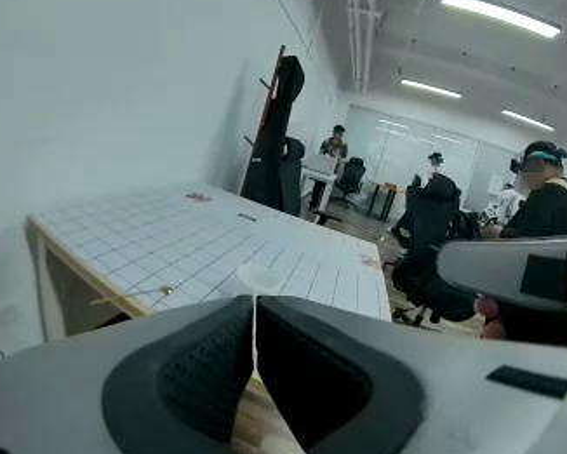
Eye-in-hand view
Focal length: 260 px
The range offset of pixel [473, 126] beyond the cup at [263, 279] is 3849 millimeters.
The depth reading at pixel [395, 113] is 4720 millimeters.
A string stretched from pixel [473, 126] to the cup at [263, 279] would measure 5808 millimeters.
